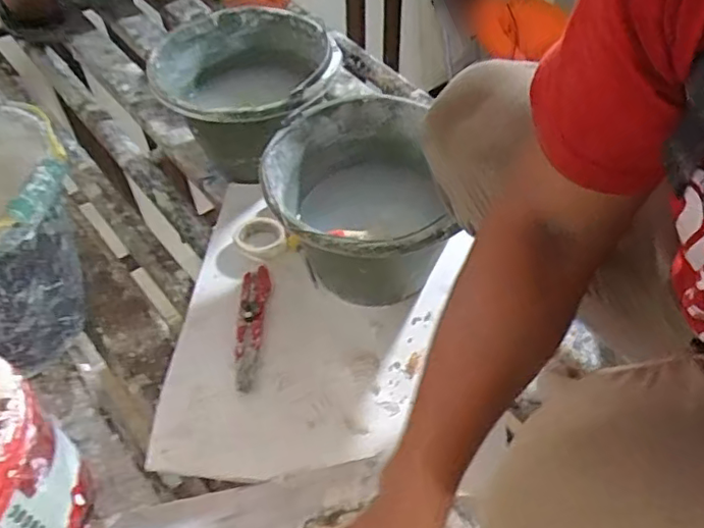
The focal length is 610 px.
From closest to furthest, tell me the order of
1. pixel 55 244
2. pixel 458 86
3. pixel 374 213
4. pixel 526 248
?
pixel 526 248
pixel 458 86
pixel 55 244
pixel 374 213

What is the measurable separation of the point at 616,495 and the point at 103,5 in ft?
4.027

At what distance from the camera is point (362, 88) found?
1.067 metres

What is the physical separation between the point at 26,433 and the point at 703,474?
47.8 centimetres

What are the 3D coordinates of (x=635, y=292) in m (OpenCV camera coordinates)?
(0.225, 0.022, 0.471)

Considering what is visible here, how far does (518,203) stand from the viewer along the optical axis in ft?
1.330

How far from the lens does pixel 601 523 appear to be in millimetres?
241

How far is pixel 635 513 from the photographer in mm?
237

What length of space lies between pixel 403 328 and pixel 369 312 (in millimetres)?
47

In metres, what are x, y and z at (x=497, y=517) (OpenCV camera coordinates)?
(0.069, 0.120, 0.285)

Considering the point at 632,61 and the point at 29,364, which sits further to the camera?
the point at 29,364

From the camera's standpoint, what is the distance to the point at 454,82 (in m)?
0.529

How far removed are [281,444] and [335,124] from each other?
375 mm

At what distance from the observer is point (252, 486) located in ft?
2.028

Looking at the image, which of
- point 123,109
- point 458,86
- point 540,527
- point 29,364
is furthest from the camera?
point 123,109

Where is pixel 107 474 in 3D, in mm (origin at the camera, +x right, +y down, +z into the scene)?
(-252, 218, 654)

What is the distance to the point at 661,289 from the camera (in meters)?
0.462

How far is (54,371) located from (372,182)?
0.435 metres

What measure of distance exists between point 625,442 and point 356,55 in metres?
0.940

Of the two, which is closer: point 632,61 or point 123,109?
point 632,61

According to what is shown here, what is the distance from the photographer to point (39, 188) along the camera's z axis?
55.0cm

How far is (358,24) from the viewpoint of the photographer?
7.551ft

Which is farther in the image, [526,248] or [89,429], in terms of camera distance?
[89,429]
